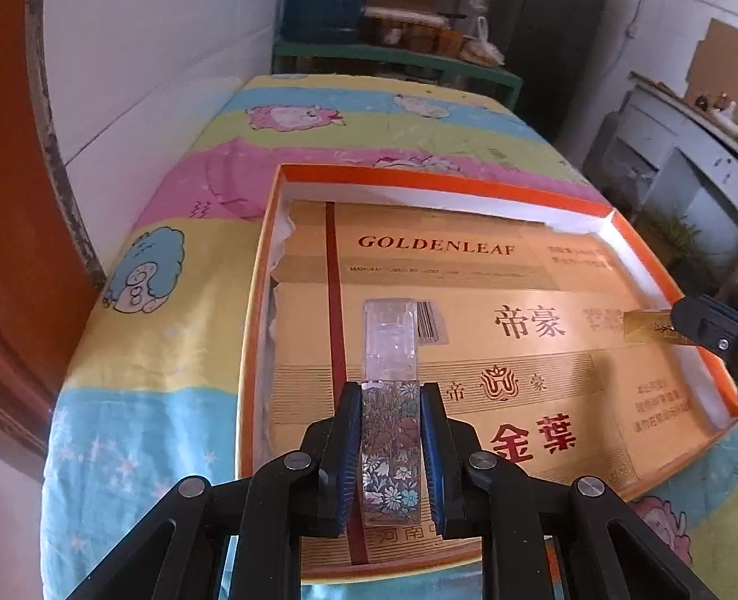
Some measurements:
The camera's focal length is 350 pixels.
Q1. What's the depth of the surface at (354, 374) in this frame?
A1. 15.6 centimetres from the camera.

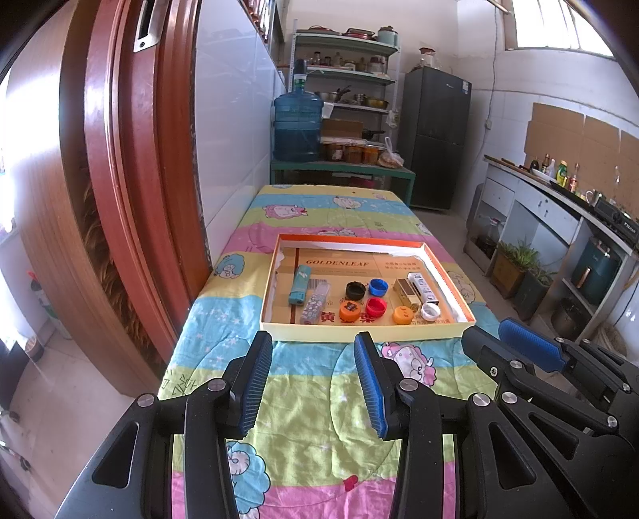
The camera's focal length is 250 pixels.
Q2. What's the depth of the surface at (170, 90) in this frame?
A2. 19.5 centimetres from the camera.

